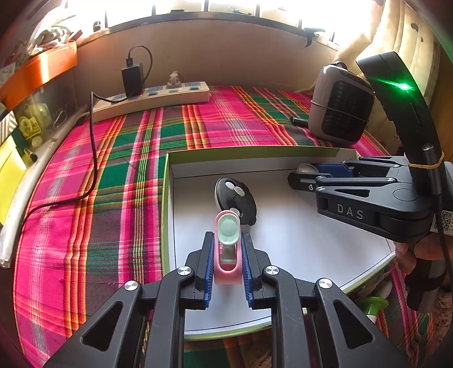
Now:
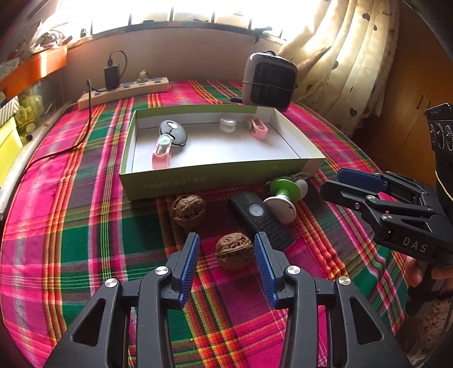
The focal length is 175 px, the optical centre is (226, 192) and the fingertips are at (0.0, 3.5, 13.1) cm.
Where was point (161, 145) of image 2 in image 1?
[228, 245]
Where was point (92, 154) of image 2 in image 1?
[106, 219]
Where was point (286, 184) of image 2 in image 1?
[378, 302]
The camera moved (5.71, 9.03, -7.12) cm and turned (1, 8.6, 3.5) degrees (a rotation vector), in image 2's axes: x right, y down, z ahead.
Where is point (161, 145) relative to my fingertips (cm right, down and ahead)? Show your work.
Match in image 1: (228, 245)
Lens distortion: small
Without the rotation = (228, 245) rotated by (-1, -8.6, -3.5) degrees = (205, 249)
Disparity in y = 249 - 145 = 104 px
Pixels from centre = 249 - 192 = 57 px
Depth = (focal length * move down - pixels from centre * move ahead) / disparity = (175 * 9.03 - 57 * (-7.12)) / 104 = (1580.25 - (-405.84)) / 104 = 1986.09 / 104 = 19.1 cm
Right of the camera: about -7.7 cm
Down from the camera: about -5.6 cm
Offset = (right, down, depth) - fingertips = (-7.7, -5.6, 19.1) - (0.0, 3.5, 13.1) = (-7.7, -9.1, 6.0) cm
Between the fingers? no
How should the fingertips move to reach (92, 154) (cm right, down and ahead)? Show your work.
Match in image 1: (106, 219)
Lens distortion: too large to triangulate
Estimated depth: about 19.1 cm
Right of the camera: about -19.1 cm
Down from the camera: about -5.4 cm
Offset = (right, down, depth) - fingertips = (-19.1, -5.4, 19.1) - (0.0, 3.5, 13.1) = (-19.1, -8.9, 6.0) cm
Between the fingers? no
